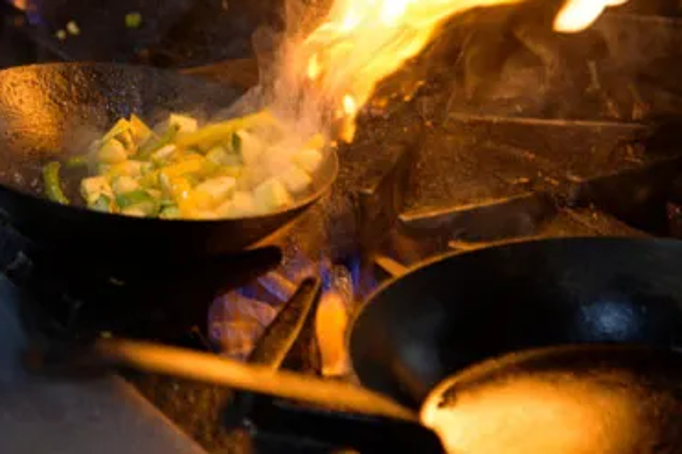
How much greater is the camera distance to the spot at pixel x=357, y=274 than to the frying pan handle near x=215, y=375?
7.2 in
I'd like the distance from the camera to the pan rim near x=87, y=212.
45.9 in
What is the depth value of the spot at pixel x=535, y=67?
57.2 in
